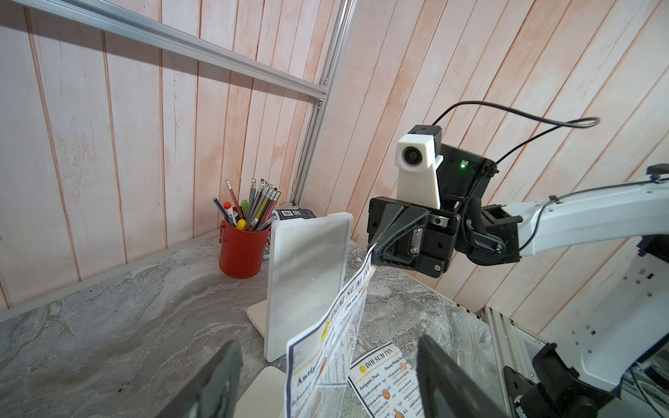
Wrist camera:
I'm checking: the surface at <370, 393> further than 70 cm from the camera? Return a boolean. -> False
distance the surface at <370, 393> and the surface at <126, 184> -> 53.7 cm.
How far apart, point to point, are the surface at <448, 143> and the surface at <215, 25>? -> 61.8 cm.
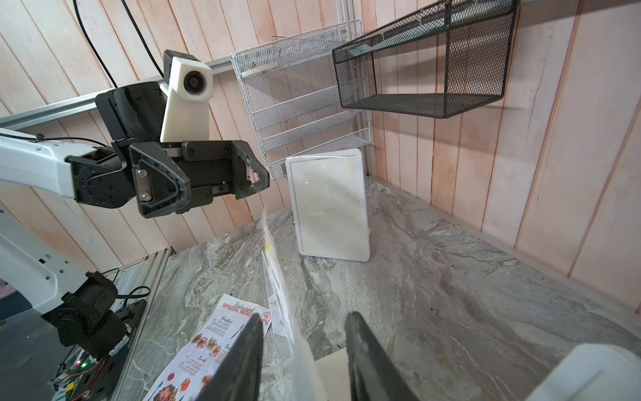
I'm checking: the surface at <423, 256> further than 88 cm from the camera? Return a boolean. -> False
distance the surface at <423, 256> and the surface at <166, 182> -> 45.4 cm.
How far apart, point to point, are the surface at <484, 42> and the surface at <152, 316>? -> 79.0 cm.
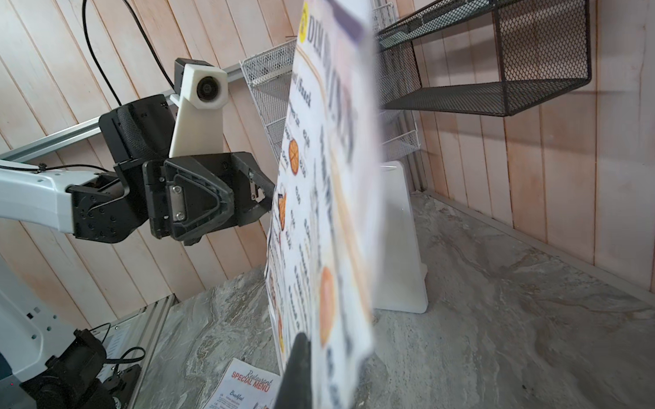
I'm checking: the surface at <115, 408> further than 40 cm from the camera? Return a boolean. -> True
distance the surface at <583, 288> and the surface at <198, 163> -> 49.9 cm.
How far apart, point to point, are the surface at <91, 69> and the surface at <124, 384>? -> 58.5 cm.
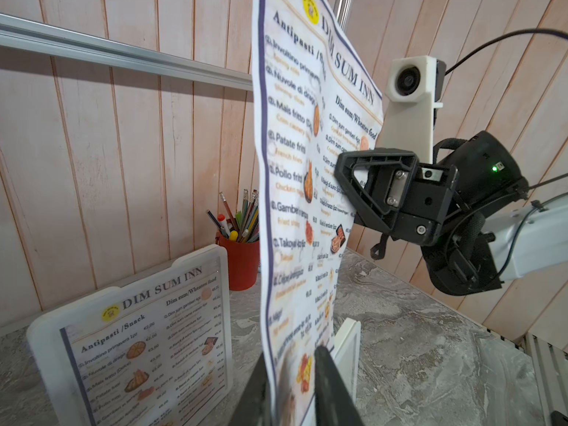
I'm checking: the surface at <211, 85> further than 40 cm from the camera? Return a boolean. -> True
distance the surface at <336, 156> and the surface at <30, 84> -> 42.1 cm.
How far apart, point to point, are the surface at <513, 261> and the surface at <420, 220>? -> 12.9 cm.
